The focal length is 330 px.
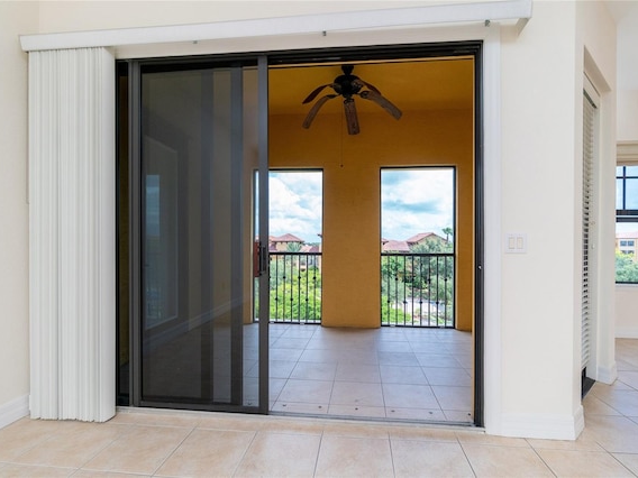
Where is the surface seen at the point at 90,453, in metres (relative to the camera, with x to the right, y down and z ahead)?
(-1.19, 1.12, 1.73)

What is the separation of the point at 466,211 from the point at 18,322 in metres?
4.55

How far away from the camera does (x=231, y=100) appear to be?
2109mm

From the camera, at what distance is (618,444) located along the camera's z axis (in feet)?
5.76

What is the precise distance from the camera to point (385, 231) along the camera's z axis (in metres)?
4.61

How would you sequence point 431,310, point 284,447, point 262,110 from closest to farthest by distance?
1. point 284,447
2. point 262,110
3. point 431,310

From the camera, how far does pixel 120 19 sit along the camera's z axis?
2.09m

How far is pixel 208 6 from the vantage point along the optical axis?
2.04 metres

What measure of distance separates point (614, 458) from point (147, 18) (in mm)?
3628

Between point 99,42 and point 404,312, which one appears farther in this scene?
point 404,312

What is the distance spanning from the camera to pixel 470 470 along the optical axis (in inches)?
61.8

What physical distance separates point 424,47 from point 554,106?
81cm

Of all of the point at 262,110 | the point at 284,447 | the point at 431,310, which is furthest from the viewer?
the point at 431,310

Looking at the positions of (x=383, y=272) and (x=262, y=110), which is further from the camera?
(x=383, y=272)

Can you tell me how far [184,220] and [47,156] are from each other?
902 mm

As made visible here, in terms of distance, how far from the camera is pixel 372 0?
6.26ft

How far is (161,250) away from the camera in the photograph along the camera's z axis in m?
2.17

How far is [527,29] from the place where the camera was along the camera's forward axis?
1.85 m

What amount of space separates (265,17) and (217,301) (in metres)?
1.77

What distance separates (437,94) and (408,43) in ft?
7.20

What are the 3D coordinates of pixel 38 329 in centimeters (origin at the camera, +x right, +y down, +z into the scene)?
(-175, 56, 209)

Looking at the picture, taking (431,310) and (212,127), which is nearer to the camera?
(212,127)

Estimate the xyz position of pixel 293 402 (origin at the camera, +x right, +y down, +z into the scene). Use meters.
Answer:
(-0.17, 1.13, 2.26)
